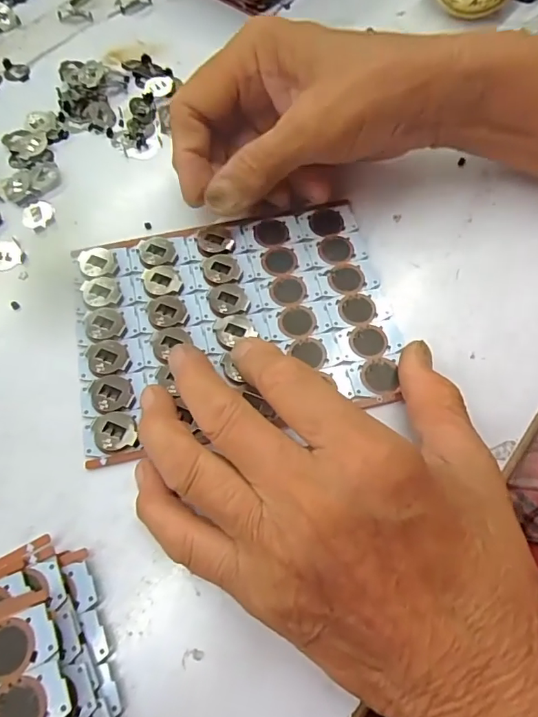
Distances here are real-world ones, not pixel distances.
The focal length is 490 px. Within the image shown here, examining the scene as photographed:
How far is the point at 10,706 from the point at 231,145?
254 millimetres

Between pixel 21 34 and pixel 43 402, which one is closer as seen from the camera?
pixel 43 402

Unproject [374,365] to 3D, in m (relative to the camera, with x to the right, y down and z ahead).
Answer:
(0.049, 0.003, 0.230)

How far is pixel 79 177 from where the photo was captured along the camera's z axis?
283 mm

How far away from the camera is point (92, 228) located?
26.7cm

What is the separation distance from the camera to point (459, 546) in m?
0.153

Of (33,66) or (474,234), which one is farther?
(33,66)

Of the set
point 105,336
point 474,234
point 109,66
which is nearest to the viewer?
point 105,336

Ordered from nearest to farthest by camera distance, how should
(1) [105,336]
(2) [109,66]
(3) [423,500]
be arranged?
(3) [423,500]
(1) [105,336]
(2) [109,66]

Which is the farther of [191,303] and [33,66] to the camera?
[33,66]

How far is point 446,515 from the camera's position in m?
0.154

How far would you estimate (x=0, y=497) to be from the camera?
0.206 meters

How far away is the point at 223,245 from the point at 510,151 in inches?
6.02

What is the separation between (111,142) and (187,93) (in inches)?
3.26

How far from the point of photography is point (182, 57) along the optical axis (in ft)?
1.078

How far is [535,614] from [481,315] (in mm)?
137

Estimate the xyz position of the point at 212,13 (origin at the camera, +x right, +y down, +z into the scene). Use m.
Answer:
(-0.040, -0.247, 0.354)

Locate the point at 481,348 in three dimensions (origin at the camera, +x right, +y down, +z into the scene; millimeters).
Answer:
(101, -5, 235)

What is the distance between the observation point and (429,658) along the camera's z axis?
149 millimetres

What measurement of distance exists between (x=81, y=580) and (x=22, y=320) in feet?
0.414

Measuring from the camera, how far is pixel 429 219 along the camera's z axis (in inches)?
10.59

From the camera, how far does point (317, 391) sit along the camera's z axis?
0.567ft
